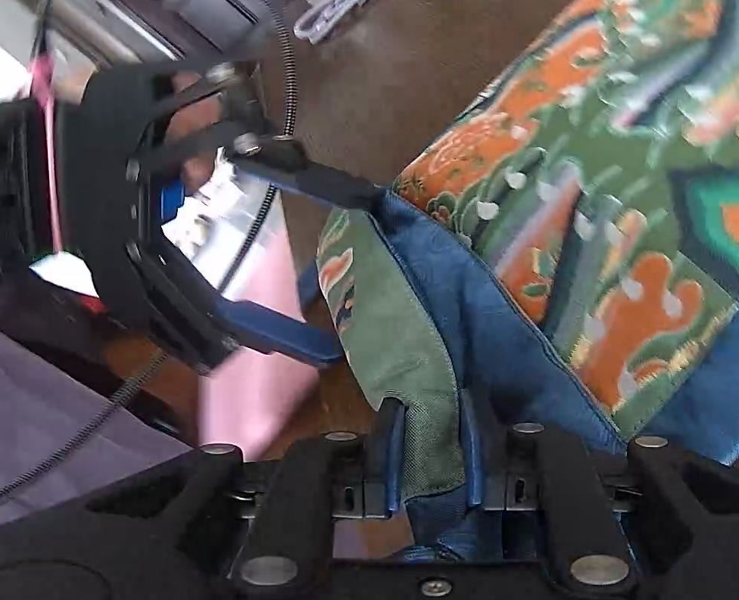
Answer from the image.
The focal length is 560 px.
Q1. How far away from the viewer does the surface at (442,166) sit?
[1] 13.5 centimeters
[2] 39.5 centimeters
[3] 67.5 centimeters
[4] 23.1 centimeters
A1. 4

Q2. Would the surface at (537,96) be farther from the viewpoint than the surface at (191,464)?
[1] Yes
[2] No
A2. 1

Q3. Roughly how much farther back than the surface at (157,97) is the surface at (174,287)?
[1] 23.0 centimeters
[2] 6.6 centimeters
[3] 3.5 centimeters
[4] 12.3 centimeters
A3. 3

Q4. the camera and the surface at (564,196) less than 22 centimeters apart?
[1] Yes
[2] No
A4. 1

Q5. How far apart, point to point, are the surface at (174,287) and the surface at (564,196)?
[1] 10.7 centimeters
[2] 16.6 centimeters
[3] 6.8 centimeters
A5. 2

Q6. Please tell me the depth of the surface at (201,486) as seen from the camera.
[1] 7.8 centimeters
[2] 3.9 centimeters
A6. 1

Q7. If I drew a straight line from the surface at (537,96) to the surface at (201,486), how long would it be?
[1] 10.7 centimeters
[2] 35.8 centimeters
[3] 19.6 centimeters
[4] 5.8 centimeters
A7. 3

